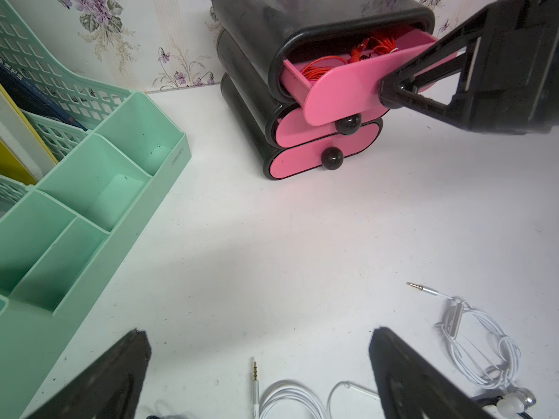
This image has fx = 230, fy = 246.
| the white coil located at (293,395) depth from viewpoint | 22 cm |
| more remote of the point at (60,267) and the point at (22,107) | the point at (22,107) |
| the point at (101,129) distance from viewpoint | 25 cm |
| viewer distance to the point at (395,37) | 26 cm |
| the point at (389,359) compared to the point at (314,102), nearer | the point at (389,359) |
